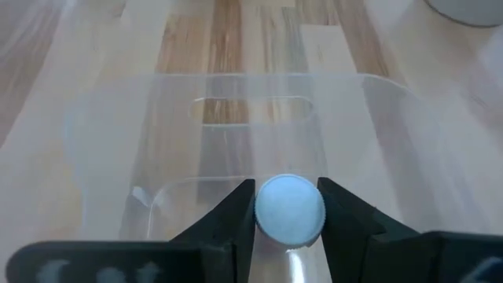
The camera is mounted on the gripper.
Q: will need to grip the white cap, how wide is it
In centimeters, please.
A: ~2.5cm
Q: Work out how far the white cap is from the camera's viewpoint. In centimeters, please.
A: ~9.2cm
